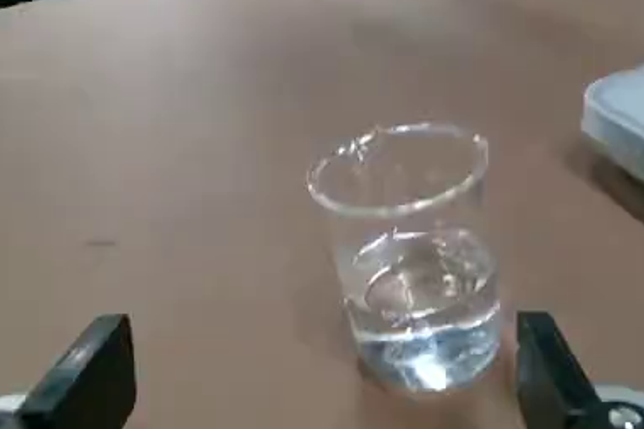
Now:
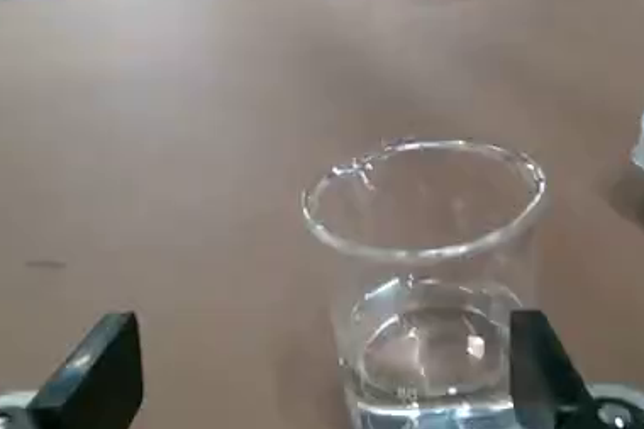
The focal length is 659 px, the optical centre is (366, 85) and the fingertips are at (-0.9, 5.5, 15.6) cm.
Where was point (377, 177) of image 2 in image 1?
[365, 155]
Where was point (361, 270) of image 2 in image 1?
[351, 219]
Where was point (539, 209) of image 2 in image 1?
[484, 169]
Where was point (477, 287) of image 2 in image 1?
[444, 234]
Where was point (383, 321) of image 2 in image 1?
[380, 269]
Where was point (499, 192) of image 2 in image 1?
[455, 159]
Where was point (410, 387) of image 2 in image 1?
[401, 315]
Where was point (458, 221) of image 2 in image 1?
[425, 182]
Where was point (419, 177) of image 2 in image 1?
[395, 152]
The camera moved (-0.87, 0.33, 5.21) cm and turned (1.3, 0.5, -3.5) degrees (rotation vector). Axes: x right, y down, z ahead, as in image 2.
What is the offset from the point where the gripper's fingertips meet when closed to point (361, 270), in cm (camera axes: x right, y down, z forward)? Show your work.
In image 1: (351, 219)
Lens distortion: small
Without the rotation = (351, 219) rotated by (-1.3, -0.5, 3.5) degrees = (337, 233)
Disparity in y = 233 - 270 = -37 px
Pixels from centre = 233 - 85 = 148 px
Depth = (focal length × move down - pixels from centre × move ahead) / disparity = (659 × 0.33 - 148 × 5.21) / (-37) = (217.47 - 771.08) / (-37) = -553.61 / (-37) = 15.0 cm
Right of the camera = (x - centre x) × depth / focal length = (361 - 366) × 15.0 / 659 = -0.1 cm
Down from the camera = (y - centre y) × depth / focal length = (270 - 85) × 15.0 / 659 = 4.2 cm
Offset = (right, down, depth) - fingertips = (-0.1, 4.2, 15.0) - (-0.9, 5.5, 15.6) = (0.8, -1.3, -0.6) cm
Between the fingers? maybe
